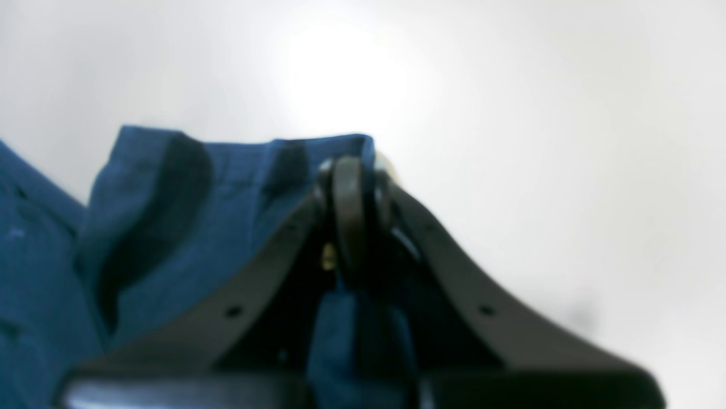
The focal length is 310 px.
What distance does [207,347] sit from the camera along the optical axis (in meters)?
0.047

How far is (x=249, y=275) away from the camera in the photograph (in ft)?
0.220

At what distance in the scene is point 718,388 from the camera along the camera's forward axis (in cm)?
9.1

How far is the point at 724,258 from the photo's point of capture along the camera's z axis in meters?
0.094

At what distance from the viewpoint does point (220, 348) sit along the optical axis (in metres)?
0.047

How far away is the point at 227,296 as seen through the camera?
0.199ft

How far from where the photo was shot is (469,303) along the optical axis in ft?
0.193

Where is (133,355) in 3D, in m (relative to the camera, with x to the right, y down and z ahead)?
(-0.034, 0.022, 0.045)

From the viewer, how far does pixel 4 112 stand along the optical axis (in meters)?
0.177

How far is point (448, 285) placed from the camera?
6.4 cm

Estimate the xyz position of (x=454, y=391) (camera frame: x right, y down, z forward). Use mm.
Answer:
(11, 22, 37)
